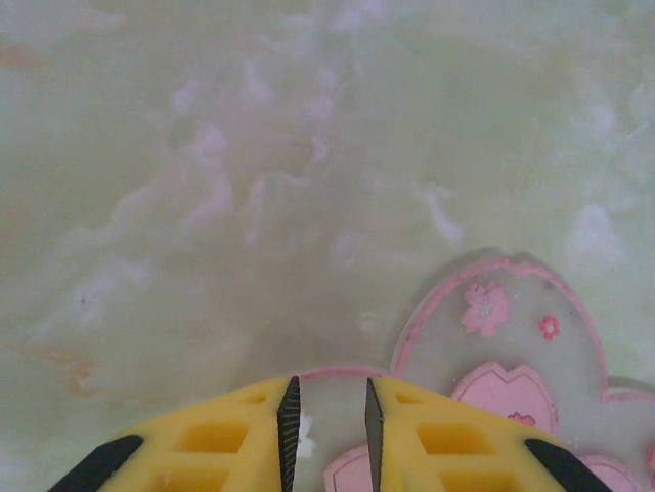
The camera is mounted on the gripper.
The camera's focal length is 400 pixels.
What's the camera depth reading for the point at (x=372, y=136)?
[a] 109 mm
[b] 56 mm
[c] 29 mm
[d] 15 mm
[a]
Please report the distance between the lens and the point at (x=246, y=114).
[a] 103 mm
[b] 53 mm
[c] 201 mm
[a]
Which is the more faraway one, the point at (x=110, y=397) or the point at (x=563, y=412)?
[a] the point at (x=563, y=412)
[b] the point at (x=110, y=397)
[a]
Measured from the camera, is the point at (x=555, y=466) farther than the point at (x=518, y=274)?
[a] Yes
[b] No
[b]
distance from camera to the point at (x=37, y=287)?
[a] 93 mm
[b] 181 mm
[a]
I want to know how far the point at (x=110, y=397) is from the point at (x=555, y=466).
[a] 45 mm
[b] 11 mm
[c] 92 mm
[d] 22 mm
[c]
